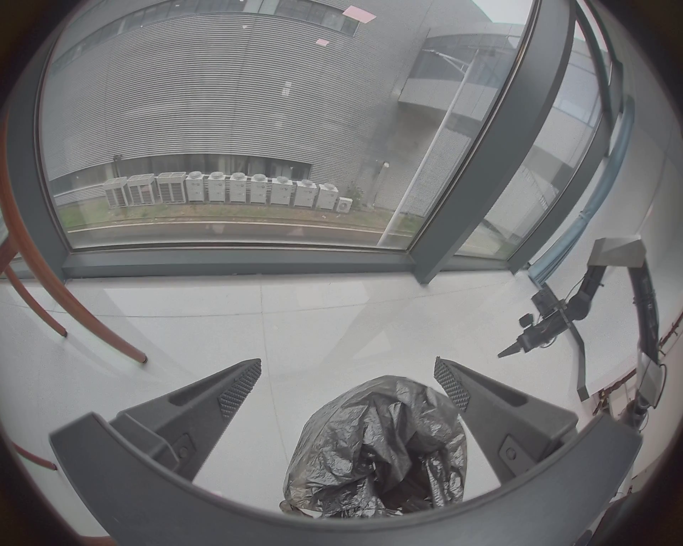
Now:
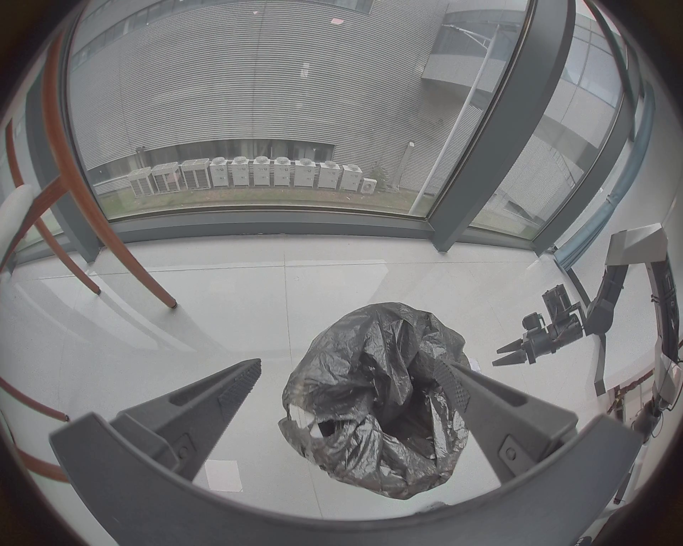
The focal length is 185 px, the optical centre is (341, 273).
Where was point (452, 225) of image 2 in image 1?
[435, 258]
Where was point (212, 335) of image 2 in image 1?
hidden
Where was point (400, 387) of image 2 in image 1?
[399, 466]
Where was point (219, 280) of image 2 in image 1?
[192, 329]
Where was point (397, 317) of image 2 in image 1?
[394, 400]
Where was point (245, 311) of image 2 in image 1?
[222, 366]
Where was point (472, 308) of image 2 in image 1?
[454, 340]
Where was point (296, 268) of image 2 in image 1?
[275, 314]
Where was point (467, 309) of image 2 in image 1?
[450, 342]
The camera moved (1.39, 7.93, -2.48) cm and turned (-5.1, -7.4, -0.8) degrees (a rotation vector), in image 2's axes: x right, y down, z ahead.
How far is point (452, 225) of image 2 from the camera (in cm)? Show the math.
Same point in image 1: (435, 258)
Lens distortion: too large to triangulate
Depth ≈ 65.9 cm
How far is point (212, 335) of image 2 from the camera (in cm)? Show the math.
Same point in image 1: hidden, so can't triangulate
Depth ≈ 36.2 cm
